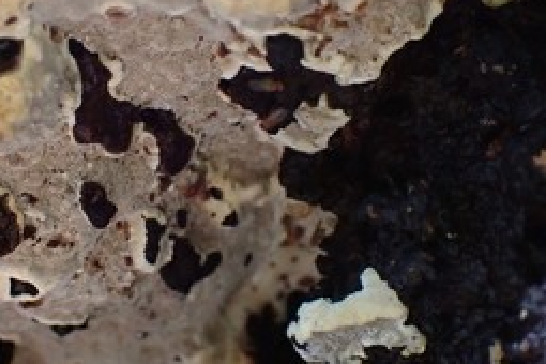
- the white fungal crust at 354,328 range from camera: 207 millimeters
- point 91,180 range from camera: 202 millimeters
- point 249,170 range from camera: 215 millimeters
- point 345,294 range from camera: 209 millimeters
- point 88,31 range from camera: 190 millimeters
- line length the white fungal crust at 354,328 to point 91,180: 38 millimeters
